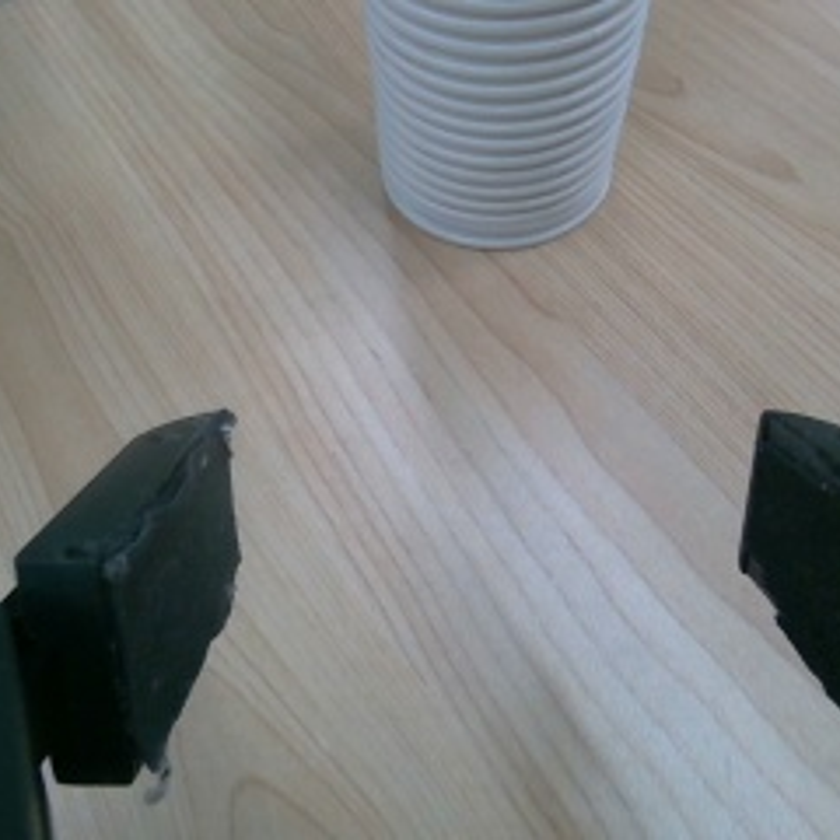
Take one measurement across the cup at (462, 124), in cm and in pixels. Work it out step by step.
Physical size: about 6.7 cm
Edges: (376, 124), (621, 124)
Size in the image = 621 - 376 = 245 px
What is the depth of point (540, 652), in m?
0.172
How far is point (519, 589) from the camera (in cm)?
17.8
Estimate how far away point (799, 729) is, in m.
0.162
